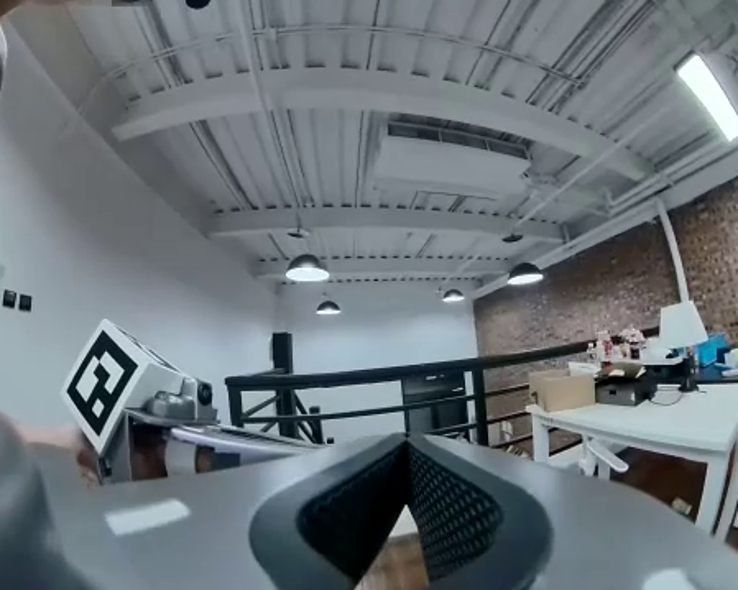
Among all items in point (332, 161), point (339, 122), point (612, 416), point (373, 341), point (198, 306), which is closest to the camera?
point (612, 416)

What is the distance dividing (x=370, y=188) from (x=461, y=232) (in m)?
1.451

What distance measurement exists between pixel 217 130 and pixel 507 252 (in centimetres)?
548.6

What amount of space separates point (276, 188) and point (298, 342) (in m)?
4.233

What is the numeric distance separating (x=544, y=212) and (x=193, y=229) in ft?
16.612

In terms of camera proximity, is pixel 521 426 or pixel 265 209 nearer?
pixel 265 209

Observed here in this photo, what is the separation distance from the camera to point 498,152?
189.3cm

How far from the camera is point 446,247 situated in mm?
4850

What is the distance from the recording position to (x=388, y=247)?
481.9cm

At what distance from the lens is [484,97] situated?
1519 millimetres

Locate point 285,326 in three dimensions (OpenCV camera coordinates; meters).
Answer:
(-2.167, 0.785, 6.332)

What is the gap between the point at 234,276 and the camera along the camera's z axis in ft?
13.417

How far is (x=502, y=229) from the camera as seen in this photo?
3445 mm

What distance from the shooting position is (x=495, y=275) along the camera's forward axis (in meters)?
5.952

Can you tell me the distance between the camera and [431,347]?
6352mm

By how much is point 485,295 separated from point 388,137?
567.5cm

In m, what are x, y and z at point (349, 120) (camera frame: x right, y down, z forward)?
(-0.217, -1.553, 2.006)

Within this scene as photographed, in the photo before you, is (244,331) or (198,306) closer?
(198,306)

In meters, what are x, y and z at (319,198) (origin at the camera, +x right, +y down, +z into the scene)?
(-0.661, -1.263, 3.181)

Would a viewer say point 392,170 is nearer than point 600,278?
Yes

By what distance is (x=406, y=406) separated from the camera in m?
1.318

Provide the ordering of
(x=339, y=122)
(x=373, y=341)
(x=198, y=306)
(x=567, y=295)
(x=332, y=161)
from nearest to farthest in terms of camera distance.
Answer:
(x=339, y=122)
(x=332, y=161)
(x=198, y=306)
(x=567, y=295)
(x=373, y=341)

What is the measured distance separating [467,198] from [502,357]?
2505mm
